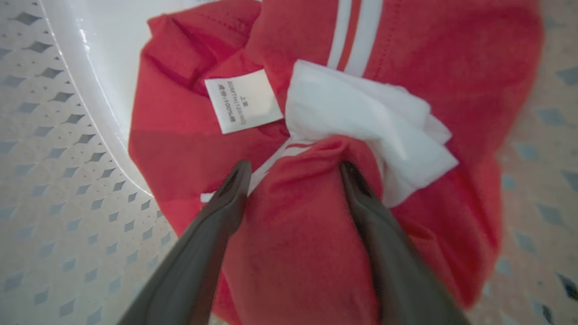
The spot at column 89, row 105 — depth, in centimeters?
About 11.4 cm.
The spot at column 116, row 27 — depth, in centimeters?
About 11.6 cm.
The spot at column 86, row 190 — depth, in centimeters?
About 11.2 cm.
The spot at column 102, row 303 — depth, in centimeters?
About 9.7 cm.
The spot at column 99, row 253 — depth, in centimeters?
About 10.8 cm.
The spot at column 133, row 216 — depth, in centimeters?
About 12.9 cm.
